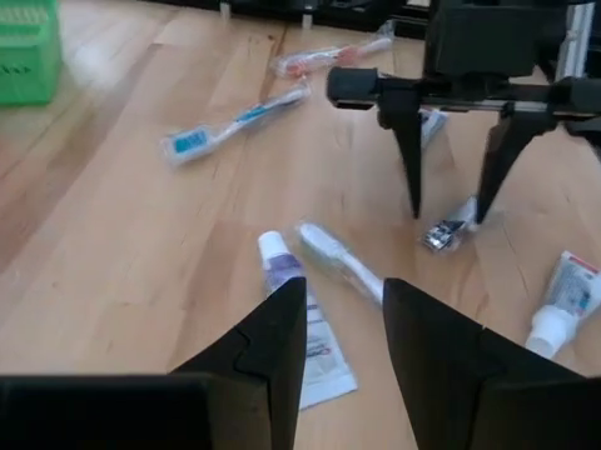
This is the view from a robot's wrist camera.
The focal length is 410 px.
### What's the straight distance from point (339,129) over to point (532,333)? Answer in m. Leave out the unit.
0.233

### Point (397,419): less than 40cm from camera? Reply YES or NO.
YES

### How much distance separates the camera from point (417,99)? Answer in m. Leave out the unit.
0.265

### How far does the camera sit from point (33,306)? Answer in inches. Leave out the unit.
9.0

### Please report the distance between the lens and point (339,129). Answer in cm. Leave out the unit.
37.6

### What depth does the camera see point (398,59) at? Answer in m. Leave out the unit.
0.492

